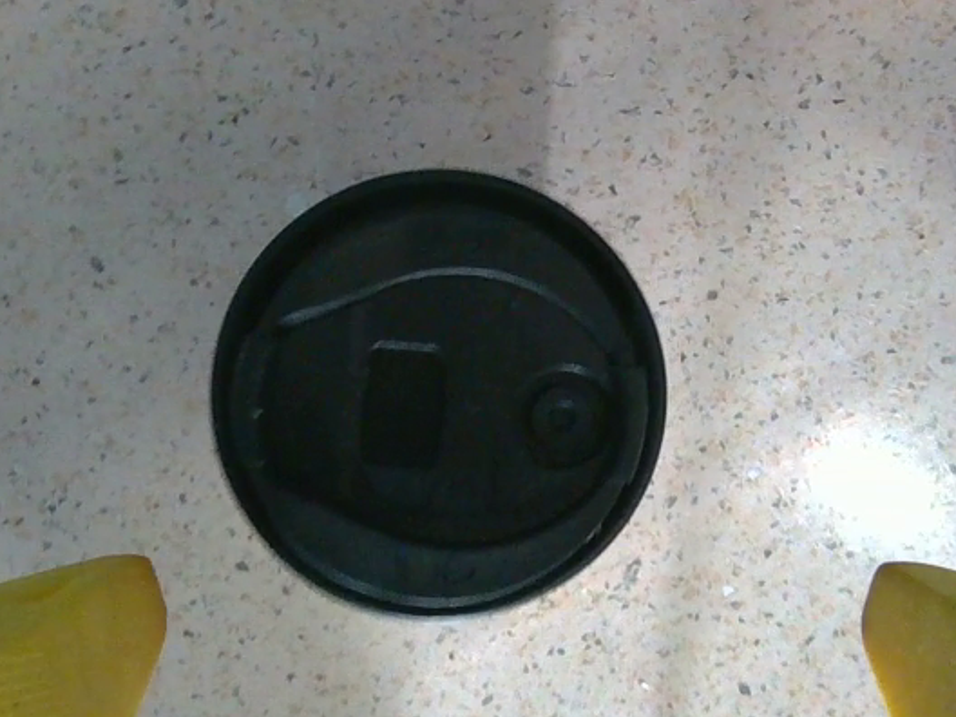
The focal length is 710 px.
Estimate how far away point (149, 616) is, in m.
0.092
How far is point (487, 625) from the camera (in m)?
0.233
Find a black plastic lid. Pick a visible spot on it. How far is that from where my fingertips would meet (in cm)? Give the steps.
Where the fingertips would meet: at (509, 598), depth ≈ 9.3 cm
Black plastic lid: at (440, 366), depth ≈ 12.4 cm
Forward = object depth − fingertip depth = 12.4 − 9.3 = 3.1 cm
Right of the fingertips ≈ -1.2 cm
Down from the fingertips ≈ -2.9 cm
Distance = √(forward² + right² + down²) = √(3.1² + (-1.2)² + (-2.9)²) = 4.4 cm
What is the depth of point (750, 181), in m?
0.233
